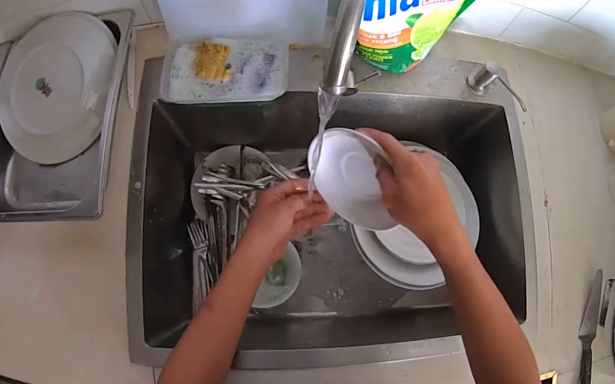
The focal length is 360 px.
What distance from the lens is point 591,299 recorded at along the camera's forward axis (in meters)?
0.454

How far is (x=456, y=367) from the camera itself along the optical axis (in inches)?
16.17

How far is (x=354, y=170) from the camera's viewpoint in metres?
0.435

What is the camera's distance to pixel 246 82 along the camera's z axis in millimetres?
471

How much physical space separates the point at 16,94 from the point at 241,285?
1.461ft

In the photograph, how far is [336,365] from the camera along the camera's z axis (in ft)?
1.503

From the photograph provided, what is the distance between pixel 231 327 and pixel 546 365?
494 millimetres

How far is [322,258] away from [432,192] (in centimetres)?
36.8

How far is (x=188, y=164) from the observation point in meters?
0.673

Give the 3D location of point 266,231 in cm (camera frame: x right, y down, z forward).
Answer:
(-4.9, 4.7, 42.4)

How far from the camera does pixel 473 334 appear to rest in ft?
1.029

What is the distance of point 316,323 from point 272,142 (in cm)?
35.1

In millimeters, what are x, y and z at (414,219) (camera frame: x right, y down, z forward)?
(101, 25, 329)

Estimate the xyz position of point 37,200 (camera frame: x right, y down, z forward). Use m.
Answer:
(-0.422, 0.005, 0.443)

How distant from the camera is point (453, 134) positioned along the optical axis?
680 mm

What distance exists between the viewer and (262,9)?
440 mm
